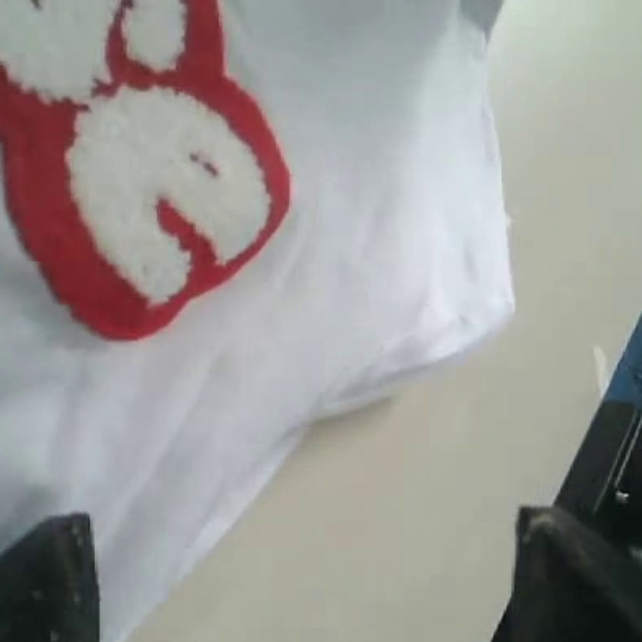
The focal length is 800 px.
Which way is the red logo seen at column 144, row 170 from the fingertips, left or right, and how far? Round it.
4 centimeters to the left, more or less.
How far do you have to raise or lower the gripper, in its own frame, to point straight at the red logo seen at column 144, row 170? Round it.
It's 5 centimeters up.
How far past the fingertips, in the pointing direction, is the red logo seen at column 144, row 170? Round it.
Looks like 9 centimeters.
